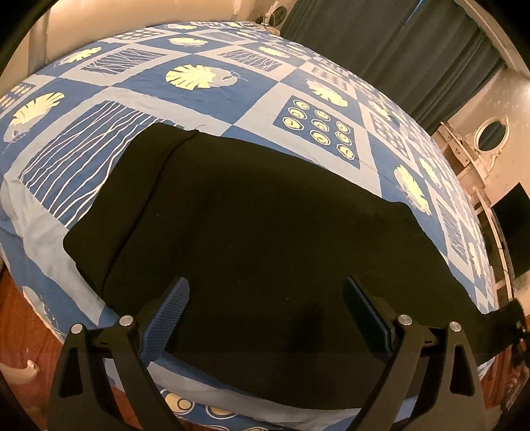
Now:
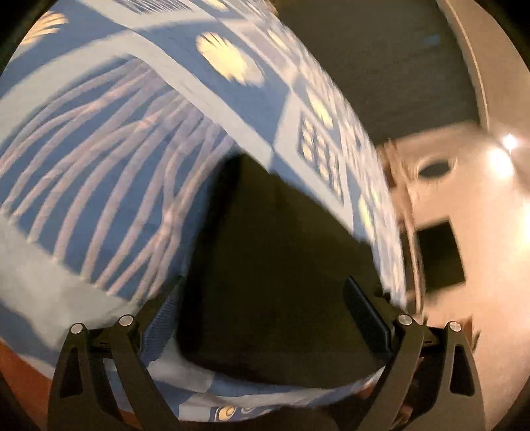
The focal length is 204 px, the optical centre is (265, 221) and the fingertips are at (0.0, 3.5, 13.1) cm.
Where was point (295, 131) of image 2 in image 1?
[277, 110]
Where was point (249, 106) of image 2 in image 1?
[212, 103]
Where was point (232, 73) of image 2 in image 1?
[197, 85]
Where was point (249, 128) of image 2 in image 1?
[206, 116]
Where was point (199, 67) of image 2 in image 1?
[162, 91]
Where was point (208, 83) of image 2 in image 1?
[167, 98]
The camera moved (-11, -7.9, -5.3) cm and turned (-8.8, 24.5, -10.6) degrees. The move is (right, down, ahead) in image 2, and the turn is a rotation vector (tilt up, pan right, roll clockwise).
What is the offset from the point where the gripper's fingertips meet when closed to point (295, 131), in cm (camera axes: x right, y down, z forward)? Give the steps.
In image 1: (277, 110)
Lens distortion: significant, but it mostly cancels in the depth
Without the rotation = (277, 110) rotated by (8.8, -24.5, 10.6) degrees = (211, 54)
Parallax in x = 211 - 295 = -84 px
Pixels from centre = 211 - 265 = -54 px
Depth = (focal length * move right - pixels from centre * move ahead) / parallax = (204 * (-11) - (-54) * (-5.3)) / (-84) = (-2244 - 286.2) / (-84) = -2530.2 / (-84) = 30.1 cm
Right of the camera ≈ 4.8 cm
Down from the camera ≈ -14.4 cm
From the fingertips = (right, down, depth) - fingertips = (4.8, -14.4, 30.1) - (0.0, 3.5, 13.1) = (4.8, -17.9, 17.0) cm
Between the fingers? no
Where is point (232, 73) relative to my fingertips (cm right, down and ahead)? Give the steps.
In image 1: (197, 85)
Lens distortion: too large to triangulate
Estimated depth ≈ 21.6 cm
Right of the camera ≈ -4.5 cm
Down from the camera ≈ -19.7 cm
From the fingertips = (right, down, depth) - fingertips = (-4.5, -19.7, 21.6) - (0.0, 3.5, 13.1) = (-4.5, -23.2, 8.5) cm
Between the fingers? no
